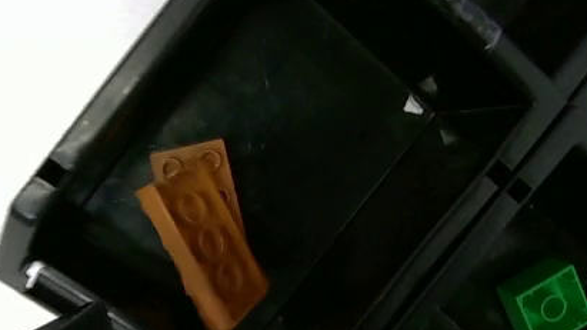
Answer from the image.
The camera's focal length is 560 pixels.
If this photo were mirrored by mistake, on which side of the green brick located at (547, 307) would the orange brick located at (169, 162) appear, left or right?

right

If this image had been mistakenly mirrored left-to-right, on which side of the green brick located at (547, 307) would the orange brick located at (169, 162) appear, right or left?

right

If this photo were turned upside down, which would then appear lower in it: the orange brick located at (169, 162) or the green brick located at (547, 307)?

the orange brick

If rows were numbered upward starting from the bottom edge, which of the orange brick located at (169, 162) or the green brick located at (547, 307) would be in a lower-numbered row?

the green brick

